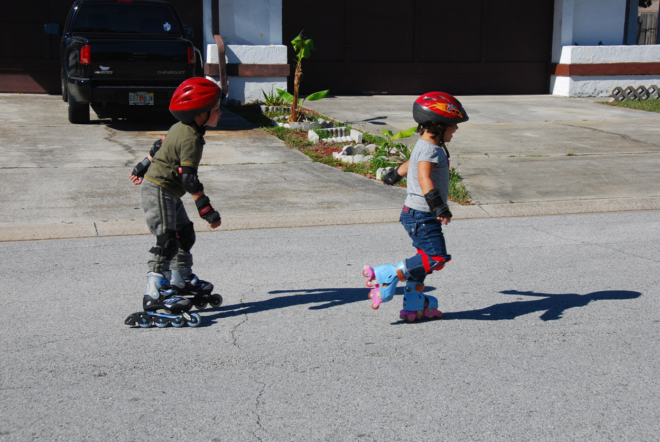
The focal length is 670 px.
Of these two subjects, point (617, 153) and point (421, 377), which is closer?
point (421, 377)

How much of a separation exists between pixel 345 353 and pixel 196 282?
124cm

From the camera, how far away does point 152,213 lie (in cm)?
435

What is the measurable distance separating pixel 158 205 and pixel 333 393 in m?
1.74

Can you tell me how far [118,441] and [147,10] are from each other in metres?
10.2

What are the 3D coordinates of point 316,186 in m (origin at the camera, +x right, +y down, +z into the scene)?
(-0.17, -0.43, 8.38)

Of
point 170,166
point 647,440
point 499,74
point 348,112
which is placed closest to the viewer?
point 647,440

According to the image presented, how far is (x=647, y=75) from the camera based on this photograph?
17266 millimetres

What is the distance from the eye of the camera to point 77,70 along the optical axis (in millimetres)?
10558

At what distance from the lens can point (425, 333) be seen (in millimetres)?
4290

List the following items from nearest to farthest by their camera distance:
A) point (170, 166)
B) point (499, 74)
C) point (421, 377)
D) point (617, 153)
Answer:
point (421, 377) → point (170, 166) → point (617, 153) → point (499, 74)

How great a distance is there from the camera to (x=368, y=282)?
4424 millimetres

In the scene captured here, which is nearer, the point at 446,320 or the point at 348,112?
the point at 446,320

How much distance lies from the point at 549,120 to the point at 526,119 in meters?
0.46

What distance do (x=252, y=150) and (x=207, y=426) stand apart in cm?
746

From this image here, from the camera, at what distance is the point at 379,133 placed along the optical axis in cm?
1160

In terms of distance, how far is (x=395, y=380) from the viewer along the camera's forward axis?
3.60m

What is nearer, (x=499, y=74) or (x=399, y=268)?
(x=399, y=268)

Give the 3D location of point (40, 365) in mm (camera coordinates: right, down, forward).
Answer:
(-1621, 811, 3744)

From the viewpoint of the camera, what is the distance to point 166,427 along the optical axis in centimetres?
311

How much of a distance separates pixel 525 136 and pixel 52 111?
352 inches

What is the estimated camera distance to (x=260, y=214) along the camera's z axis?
7.18 m

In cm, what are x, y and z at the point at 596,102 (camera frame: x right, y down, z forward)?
(649, -287, 1623)
